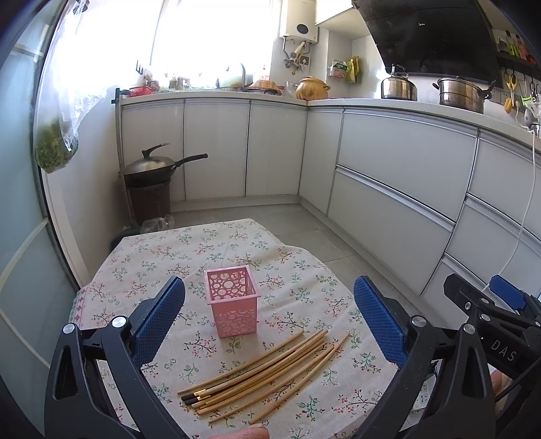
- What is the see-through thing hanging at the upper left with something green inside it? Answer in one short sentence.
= It is a clear plastic bag.
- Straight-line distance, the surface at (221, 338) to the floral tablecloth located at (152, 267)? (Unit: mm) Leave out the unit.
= 259
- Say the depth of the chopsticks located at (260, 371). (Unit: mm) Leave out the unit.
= 259
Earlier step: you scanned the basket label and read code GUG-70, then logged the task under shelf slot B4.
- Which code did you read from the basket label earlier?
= GUG-70
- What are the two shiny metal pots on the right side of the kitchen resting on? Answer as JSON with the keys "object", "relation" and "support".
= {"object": "metal pots", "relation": "on", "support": "countertop"}
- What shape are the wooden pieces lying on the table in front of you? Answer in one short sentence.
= They are long, thin sticks.
